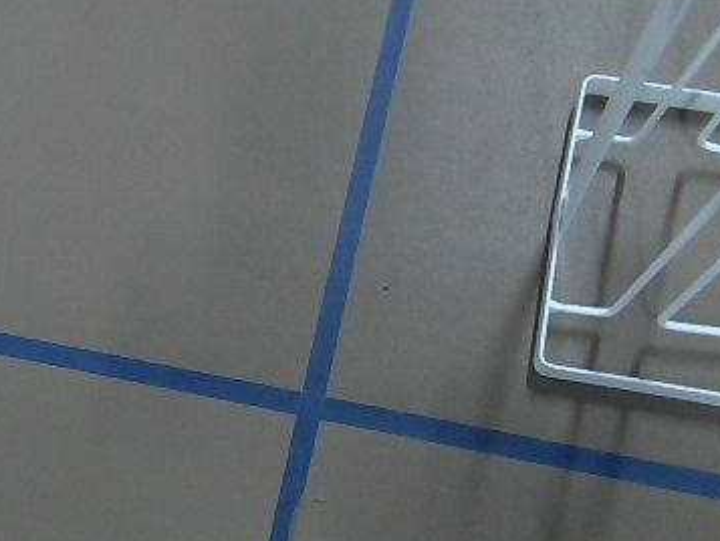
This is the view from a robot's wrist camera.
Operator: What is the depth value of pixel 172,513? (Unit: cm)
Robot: ~37.4 cm.
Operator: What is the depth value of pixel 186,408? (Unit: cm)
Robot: ~38.9 cm.
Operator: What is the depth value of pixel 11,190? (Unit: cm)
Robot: ~42.4 cm.
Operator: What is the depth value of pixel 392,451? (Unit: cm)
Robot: ~38.2 cm.
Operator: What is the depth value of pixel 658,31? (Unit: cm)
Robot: ~27.8 cm.
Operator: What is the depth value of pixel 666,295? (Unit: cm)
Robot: ~40.0 cm.
